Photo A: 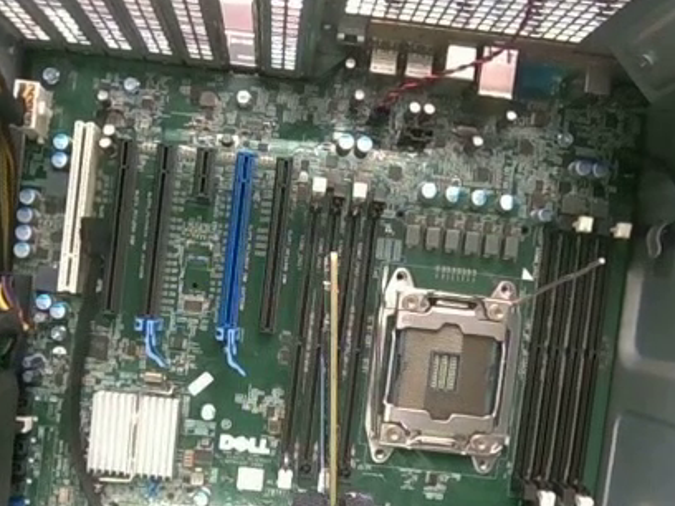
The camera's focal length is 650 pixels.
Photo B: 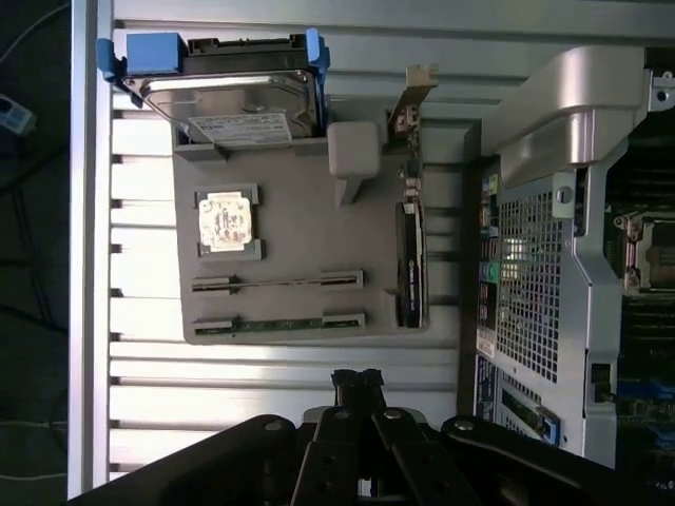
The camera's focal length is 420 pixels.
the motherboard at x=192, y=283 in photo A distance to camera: 0.34 m
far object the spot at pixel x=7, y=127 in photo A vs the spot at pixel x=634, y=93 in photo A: the spot at pixel x=634, y=93 in photo A
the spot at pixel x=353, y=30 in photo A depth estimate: 0.32 m
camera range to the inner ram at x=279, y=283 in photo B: 0.35 m
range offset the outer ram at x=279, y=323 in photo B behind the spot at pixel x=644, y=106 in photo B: 0.15 m
